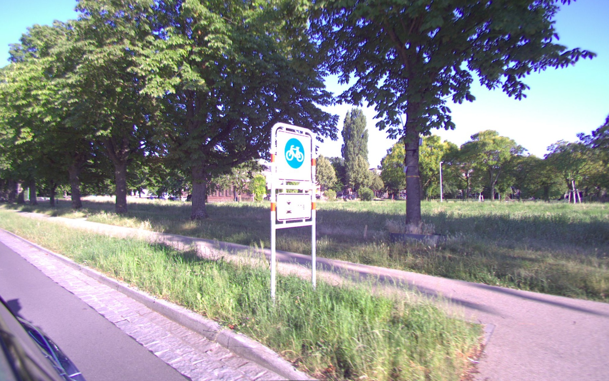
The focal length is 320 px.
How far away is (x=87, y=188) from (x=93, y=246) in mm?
32889

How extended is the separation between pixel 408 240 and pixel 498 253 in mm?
1772

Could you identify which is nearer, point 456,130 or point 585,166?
point 456,130

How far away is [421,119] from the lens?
8051 mm

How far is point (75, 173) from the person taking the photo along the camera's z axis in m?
27.2

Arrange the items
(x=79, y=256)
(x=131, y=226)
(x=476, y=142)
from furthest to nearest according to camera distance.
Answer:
(x=476, y=142)
(x=131, y=226)
(x=79, y=256)

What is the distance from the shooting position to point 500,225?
11529 mm

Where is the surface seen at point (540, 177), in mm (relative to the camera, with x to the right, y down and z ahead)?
(30240, -1461, 39846)

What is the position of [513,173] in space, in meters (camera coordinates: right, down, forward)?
(27.56, -2.03, 40.90)

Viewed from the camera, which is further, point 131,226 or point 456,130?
point 131,226

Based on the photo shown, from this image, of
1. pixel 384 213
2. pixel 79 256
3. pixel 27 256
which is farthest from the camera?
pixel 384 213

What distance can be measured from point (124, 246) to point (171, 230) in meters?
4.05

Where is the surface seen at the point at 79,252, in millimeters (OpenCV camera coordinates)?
(-5767, 1598, 8281)

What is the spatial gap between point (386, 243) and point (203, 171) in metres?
9.36

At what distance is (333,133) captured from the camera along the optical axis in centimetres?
1455

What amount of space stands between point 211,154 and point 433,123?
10.8 m

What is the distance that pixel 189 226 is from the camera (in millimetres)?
12999

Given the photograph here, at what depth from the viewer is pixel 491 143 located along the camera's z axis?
31867 millimetres

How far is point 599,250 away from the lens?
7.21 metres

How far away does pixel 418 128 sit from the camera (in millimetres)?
7398

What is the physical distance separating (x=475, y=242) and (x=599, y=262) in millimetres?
2370

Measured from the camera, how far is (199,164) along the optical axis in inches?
506

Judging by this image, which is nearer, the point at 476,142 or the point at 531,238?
the point at 531,238
